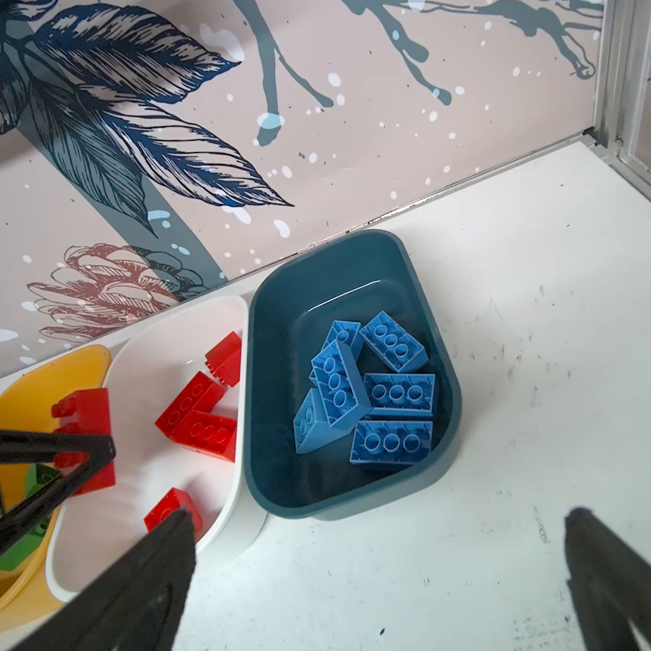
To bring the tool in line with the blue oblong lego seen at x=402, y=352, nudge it right.
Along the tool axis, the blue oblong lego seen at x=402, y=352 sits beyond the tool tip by 9.0 inches.
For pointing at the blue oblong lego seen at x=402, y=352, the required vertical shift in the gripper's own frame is down.
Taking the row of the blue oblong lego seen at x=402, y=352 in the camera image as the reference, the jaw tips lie below it.
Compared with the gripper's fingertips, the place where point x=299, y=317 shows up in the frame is higher.
